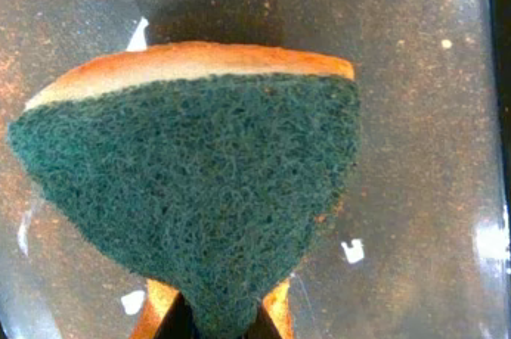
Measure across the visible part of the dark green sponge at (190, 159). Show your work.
Physical size ≈ 4.0 cm
Endpoints: (105, 253), (267, 75)
Size in pixels = sqrt((267 - 105)^2 + (253 - 75)^2) = 241 px
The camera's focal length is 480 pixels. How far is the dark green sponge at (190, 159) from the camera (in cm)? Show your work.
Depth = focal length * physical size / size in pixels = 480 * 4.0 / 241 = 8.0 cm
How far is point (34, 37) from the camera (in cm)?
13.2
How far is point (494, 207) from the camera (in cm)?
15.0
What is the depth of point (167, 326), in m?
0.077
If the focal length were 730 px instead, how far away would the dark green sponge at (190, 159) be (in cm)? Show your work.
Depth = focal length * physical size / size in pixels = 730 * 4.0 / 241 = 12.1 cm
